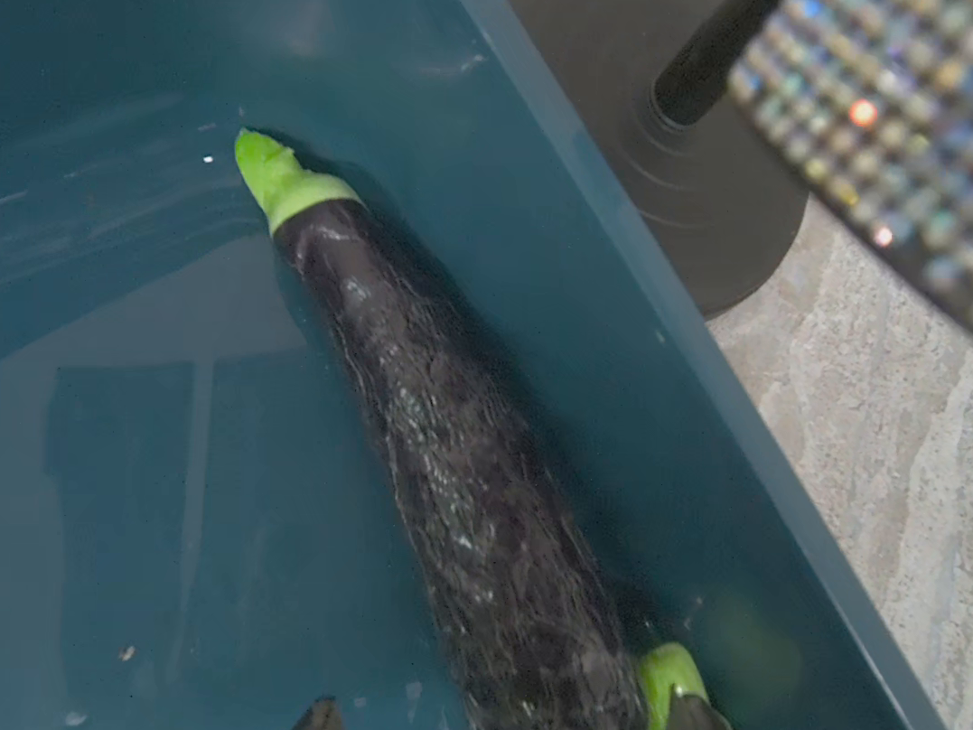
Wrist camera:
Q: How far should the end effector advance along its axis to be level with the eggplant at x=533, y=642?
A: 1.7 cm
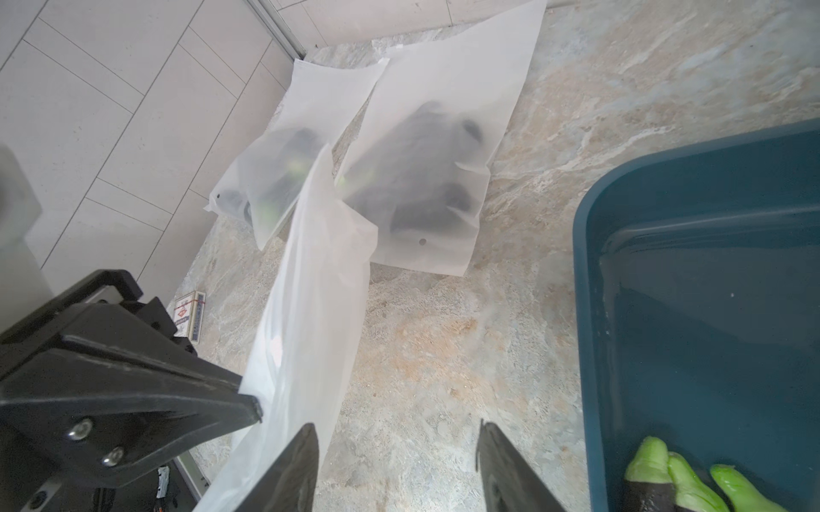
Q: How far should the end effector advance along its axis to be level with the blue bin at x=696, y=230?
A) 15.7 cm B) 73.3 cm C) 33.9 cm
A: A
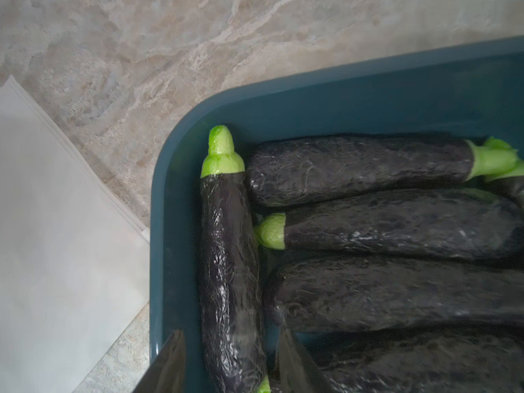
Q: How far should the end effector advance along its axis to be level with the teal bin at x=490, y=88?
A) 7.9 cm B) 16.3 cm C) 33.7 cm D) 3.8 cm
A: A
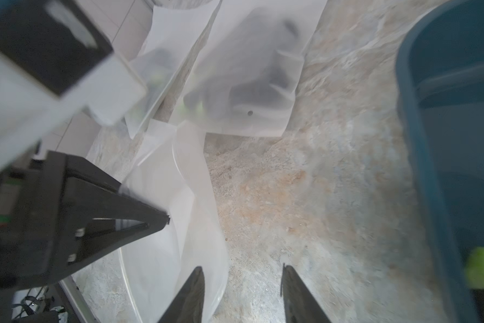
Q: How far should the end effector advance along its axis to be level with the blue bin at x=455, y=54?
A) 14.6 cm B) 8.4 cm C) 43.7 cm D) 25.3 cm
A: A
